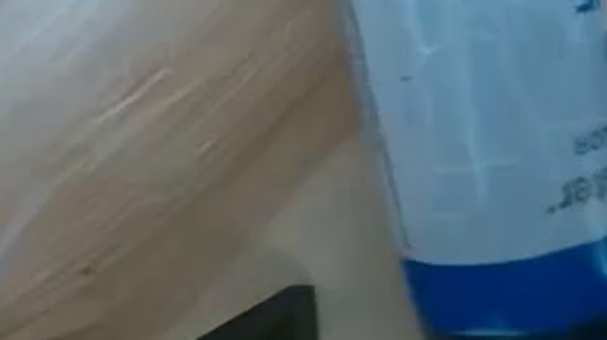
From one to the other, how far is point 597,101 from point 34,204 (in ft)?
0.256

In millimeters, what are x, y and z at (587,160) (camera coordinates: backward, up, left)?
(-78, 1, -34)

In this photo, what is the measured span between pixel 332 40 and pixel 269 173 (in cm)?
2.2

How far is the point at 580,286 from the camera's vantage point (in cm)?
8.0

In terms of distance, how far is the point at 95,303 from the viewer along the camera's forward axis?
0.350ft

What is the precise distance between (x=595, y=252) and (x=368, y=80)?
0.036 meters

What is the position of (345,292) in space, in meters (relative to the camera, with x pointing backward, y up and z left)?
(-0.110, -0.020, -0.007)

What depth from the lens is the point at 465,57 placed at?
0.076m

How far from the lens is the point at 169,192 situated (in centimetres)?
10.5

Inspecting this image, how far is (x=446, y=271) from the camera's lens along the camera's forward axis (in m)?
0.085

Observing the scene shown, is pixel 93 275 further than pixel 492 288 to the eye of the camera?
Yes

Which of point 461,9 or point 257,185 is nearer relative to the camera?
point 461,9

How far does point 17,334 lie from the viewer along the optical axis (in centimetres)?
10.6

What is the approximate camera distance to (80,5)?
10.1 cm

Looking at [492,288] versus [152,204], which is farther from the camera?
[152,204]

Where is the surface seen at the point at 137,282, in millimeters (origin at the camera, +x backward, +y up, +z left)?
(-107, -17, 24)

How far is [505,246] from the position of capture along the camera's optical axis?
0.261ft

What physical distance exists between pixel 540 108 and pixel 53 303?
0.074m

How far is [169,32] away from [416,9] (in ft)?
0.132

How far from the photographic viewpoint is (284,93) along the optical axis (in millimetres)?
105

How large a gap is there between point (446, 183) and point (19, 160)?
0.060 metres
